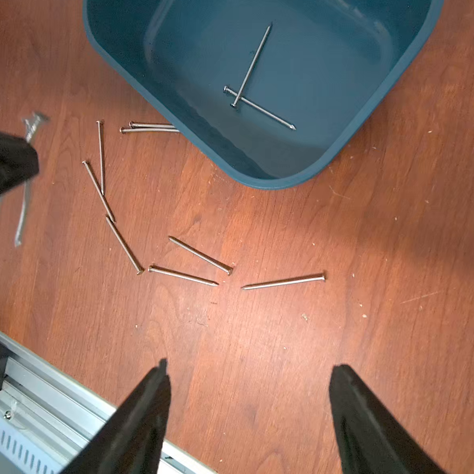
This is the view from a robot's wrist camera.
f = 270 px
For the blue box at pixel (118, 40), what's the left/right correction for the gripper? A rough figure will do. Left 12 cm.
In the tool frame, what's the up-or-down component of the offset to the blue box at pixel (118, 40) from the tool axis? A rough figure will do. Up 12 cm.
